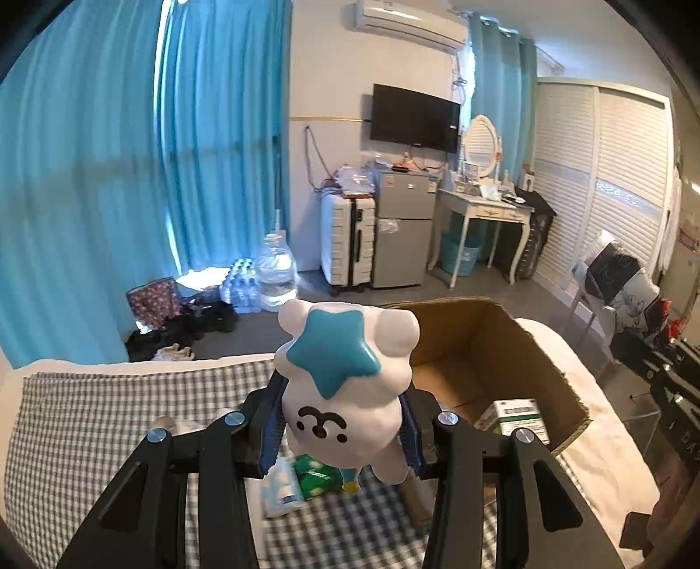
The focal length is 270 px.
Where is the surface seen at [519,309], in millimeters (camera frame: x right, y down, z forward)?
(1353, 79, 1707)

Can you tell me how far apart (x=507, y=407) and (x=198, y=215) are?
6.803 ft

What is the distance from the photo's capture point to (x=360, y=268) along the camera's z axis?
1.733 metres

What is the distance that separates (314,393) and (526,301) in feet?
7.502

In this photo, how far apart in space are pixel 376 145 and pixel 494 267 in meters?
1.575

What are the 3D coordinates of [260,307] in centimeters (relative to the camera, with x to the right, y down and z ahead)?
(-47.9, 5.3, 158.0)

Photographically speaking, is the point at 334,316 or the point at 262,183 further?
the point at 262,183

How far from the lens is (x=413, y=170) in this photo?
5.306ft

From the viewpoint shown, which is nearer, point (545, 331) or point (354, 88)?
point (545, 331)

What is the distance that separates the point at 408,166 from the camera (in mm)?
1644

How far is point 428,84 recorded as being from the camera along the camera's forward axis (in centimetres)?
146.5

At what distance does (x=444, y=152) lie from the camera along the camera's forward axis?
1776 mm

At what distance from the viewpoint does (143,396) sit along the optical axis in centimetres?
36.0

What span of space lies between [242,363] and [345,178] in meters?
1.400

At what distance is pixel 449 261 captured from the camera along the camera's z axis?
201.3 cm

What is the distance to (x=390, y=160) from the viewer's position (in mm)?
1755

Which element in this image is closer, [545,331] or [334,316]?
[334,316]
